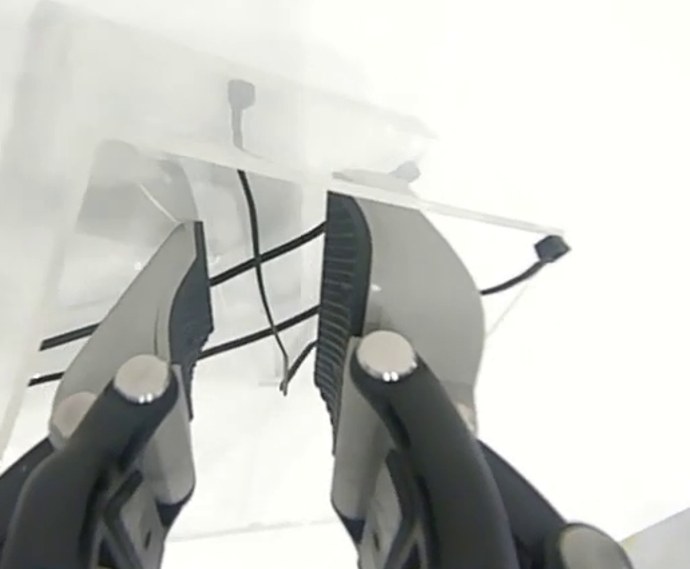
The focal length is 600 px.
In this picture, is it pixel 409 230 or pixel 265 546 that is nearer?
pixel 409 230

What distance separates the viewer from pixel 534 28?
143 millimetres

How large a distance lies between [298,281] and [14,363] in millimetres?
76

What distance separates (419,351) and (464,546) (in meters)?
0.03

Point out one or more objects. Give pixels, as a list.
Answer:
- shallow clear tray (106,91)

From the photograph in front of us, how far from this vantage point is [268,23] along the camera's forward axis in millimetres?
112

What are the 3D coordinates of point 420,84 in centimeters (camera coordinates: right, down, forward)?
(1.7, -4.8, 14.0)

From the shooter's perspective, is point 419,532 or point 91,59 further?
point 91,59

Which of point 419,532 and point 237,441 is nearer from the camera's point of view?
point 419,532

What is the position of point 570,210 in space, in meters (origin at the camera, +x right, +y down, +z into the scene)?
(0.070, -0.025, 0.198)

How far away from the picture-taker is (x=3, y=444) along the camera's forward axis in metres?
0.16

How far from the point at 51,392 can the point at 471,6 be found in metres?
0.14

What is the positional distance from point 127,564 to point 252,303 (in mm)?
93

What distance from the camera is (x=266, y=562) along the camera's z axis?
0.897 ft

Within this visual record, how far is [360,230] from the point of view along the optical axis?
0.11 meters

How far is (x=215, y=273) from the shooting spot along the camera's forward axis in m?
0.15

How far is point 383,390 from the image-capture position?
3.37 inches

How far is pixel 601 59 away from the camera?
160mm
